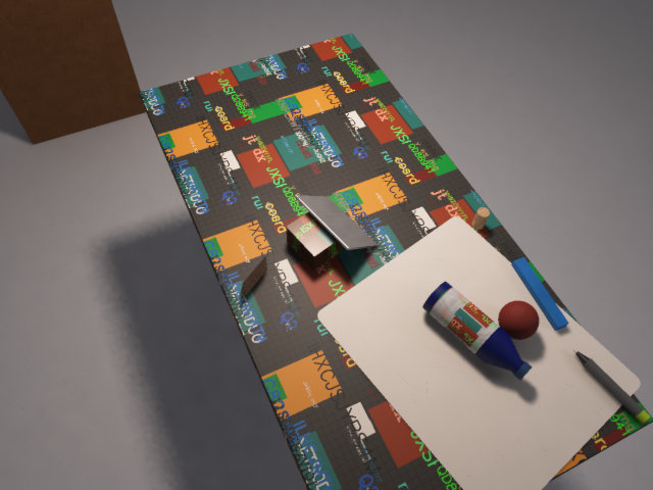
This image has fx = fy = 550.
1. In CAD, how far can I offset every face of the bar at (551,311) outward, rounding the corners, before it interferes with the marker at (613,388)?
4.2 cm
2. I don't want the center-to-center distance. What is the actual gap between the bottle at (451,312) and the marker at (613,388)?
10.0 cm
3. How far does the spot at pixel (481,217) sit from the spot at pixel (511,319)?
22.3 cm
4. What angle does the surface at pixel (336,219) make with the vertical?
50°
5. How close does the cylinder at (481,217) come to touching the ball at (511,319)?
17.9 cm
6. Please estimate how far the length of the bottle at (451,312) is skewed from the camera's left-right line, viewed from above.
46°
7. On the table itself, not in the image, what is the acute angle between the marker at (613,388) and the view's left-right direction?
53°
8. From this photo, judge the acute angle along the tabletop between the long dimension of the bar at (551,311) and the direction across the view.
68°
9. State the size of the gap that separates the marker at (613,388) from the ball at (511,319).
7.3 cm
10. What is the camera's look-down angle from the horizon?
57°
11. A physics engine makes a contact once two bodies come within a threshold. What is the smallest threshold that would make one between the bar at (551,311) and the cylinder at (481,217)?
9.3 cm
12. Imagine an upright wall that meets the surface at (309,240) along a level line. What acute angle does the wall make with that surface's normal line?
1°
